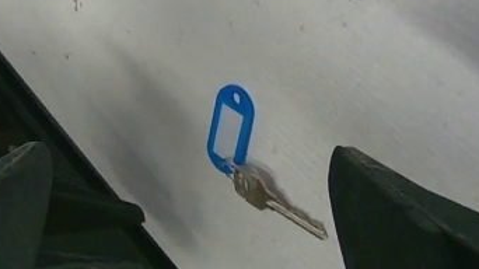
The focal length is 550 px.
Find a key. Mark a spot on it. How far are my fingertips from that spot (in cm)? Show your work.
Where the fingertips would meet: at (189, 157), depth: about 14.9 cm
Key: at (251, 184), depth: about 27.1 cm
Ahead = object depth - fingertip depth = 27.1 - 14.9 = 12.2 cm
Right of the fingertips: about 2.8 cm
Down from the fingertips: about 2.9 cm
Total distance = sqrt(ahead^2 + right^2 + down^2) = sqrt(12.2^2 + 2.8^2 + 2.9^2) = 12.8 cm
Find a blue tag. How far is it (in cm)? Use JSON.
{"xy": [233, 97], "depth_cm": 26.5}
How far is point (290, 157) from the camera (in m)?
0.249
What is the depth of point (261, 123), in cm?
25.7
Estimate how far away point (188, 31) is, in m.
0.276
